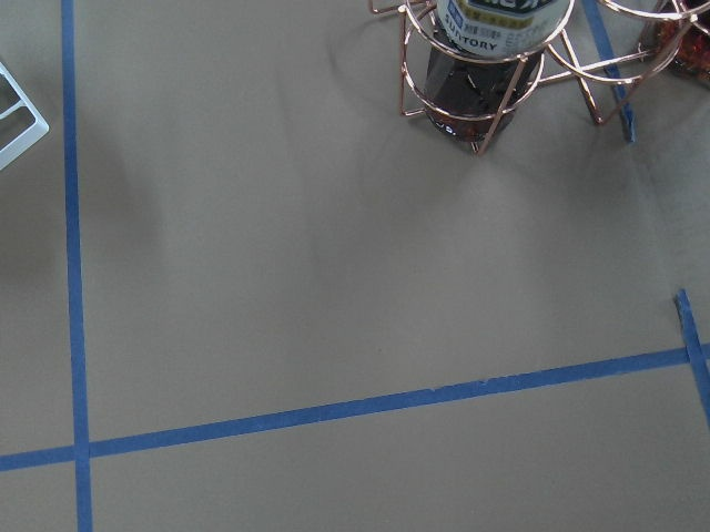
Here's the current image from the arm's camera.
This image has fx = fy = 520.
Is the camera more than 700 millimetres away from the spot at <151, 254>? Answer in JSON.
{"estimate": false}

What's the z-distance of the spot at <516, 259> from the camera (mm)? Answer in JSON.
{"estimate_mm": 345}

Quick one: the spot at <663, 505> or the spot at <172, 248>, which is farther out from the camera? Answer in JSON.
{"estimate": "spot at <172, 248>"}

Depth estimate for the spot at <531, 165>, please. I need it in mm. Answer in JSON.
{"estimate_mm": 357}

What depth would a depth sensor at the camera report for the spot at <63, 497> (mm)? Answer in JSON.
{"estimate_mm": 335}

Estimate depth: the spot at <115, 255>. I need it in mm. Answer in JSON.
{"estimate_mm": 366}

